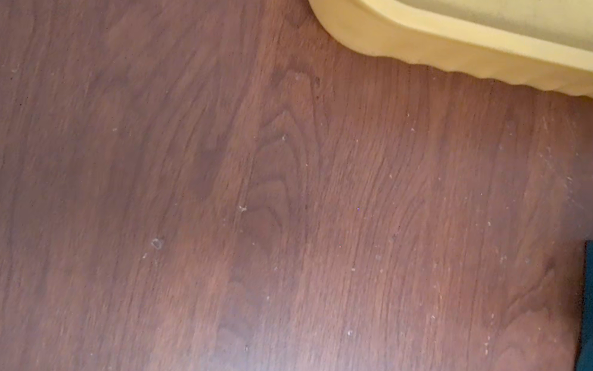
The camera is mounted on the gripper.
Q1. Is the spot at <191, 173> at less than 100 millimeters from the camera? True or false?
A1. False

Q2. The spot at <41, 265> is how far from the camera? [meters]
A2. 0.196 meters

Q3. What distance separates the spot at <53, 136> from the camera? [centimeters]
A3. 20.0 centimeters

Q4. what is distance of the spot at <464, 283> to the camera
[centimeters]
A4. 23.3 centimeters

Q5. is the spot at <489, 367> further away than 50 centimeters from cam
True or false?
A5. False

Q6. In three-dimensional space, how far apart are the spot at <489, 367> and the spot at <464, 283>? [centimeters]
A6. 5.1 centimeters

